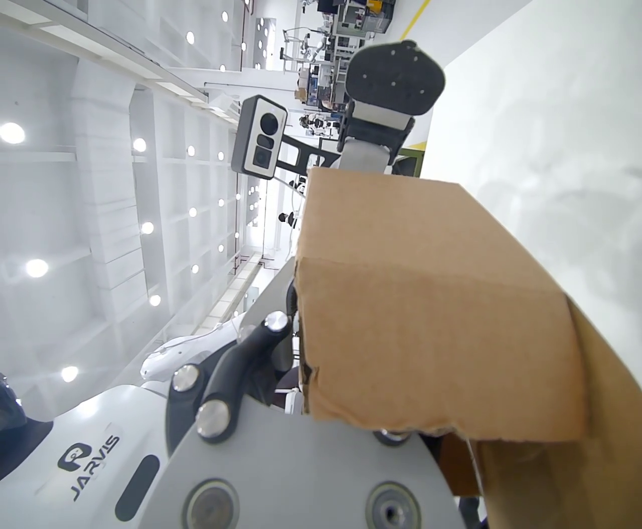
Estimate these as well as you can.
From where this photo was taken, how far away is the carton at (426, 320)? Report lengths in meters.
approx. 0.059 m

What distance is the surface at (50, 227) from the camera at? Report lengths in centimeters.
approx. 336.4 cm

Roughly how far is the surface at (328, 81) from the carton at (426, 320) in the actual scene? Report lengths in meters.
approx. 6.076 m

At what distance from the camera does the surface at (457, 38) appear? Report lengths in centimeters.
approx. 141.6 cm

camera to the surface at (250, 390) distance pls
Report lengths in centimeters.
approx. 6.8 cm

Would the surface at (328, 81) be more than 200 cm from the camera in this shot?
yes

